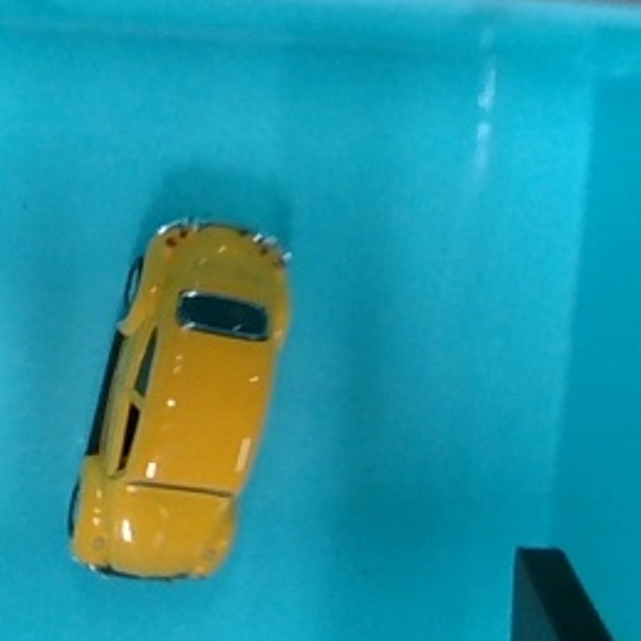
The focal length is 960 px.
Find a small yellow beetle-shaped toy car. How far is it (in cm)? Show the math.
Position in the image: (184, 399)
Endpoints: (139, 576), (230, 227)
Apparent size = sqrt((230 - 139)^2 + (576 - 227)^2) = 361 px
Real size ≈ 9.5 cm
Distance = focal length * real size / apparent size = 960 * 9.5 / 361 = 25.3 cm
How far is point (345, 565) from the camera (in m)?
0.31
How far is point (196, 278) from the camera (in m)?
0.25
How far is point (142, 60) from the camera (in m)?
0.27
